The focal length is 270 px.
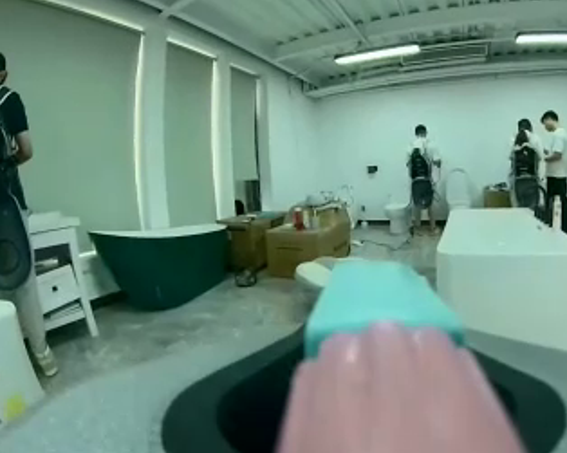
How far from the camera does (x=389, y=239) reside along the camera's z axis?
3.629 metres

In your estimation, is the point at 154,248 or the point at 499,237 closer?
the point at 499,237

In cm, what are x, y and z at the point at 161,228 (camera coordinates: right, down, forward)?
(-123.9, 3.4, 282.3)

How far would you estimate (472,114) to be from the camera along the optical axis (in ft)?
10.851

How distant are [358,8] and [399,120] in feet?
6.638

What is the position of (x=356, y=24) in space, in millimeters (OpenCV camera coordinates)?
(793, -2549, 2800)

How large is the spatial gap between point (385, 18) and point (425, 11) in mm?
503

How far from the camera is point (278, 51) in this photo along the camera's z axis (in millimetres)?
3522

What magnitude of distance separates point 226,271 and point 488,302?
246.5 cm

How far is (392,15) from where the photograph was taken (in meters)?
2.519

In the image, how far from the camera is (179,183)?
309.4cm

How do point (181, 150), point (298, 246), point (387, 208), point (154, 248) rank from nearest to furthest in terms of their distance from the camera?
1. point (154, 248)
2. point (298, 246)
3. point (181, 150)
4. point (387, 208)

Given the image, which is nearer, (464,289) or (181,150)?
(464,289)

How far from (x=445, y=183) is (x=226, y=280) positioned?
3.435 meters

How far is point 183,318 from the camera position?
2084 millimetres

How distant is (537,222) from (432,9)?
8.932 feet

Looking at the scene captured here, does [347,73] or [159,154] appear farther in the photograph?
[347,73]

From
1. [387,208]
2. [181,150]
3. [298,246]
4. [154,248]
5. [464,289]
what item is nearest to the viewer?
[464,289]

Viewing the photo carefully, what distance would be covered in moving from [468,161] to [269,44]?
3519 mm

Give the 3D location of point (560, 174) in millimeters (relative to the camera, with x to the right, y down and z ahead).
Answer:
(3313, -558, 2181)

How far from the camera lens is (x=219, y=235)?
270.4 cm

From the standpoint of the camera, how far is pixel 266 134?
4.069 metres

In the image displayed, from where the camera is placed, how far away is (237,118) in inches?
146.82
